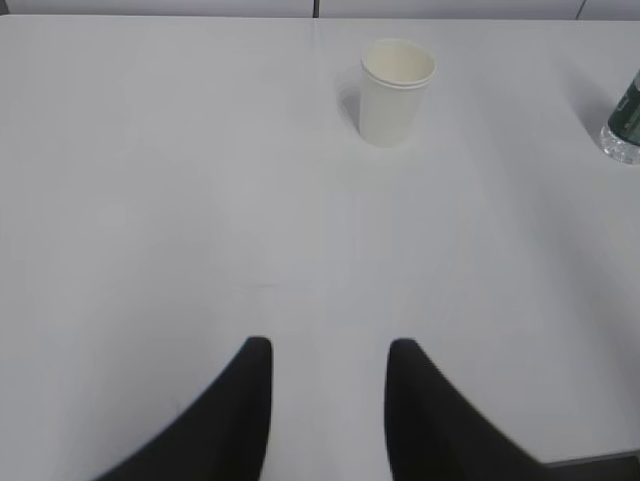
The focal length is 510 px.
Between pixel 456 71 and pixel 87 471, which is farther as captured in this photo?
pixel 456 71

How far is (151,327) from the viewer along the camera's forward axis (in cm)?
37.3

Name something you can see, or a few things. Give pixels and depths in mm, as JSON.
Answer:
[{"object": "cup", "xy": [395, 92], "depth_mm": 455}, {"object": "bottle", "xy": [635, 118], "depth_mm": 500}]

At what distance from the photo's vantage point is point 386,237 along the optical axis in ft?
1.453

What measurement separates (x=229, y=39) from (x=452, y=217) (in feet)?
1.192

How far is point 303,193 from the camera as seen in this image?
469 millimetres

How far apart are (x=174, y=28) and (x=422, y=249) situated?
1.407 ft

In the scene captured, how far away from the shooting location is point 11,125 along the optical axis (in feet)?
1.638

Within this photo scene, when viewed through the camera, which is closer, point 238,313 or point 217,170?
point 238,313

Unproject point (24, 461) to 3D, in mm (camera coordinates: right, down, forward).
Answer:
(-175, 131, 312)

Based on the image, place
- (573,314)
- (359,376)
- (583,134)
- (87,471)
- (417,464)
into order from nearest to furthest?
(417,464) < (87,471) < (359,376) < (573,314) < (583,134)

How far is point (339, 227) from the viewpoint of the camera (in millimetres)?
446

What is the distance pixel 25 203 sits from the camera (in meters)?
0.438

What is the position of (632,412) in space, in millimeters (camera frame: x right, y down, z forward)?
(215, 118, 357)

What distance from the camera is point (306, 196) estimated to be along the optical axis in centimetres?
46.7

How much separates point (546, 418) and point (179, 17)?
0.603 m

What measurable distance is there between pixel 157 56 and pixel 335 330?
1.317 ft

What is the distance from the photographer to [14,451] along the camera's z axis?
0.315 metres
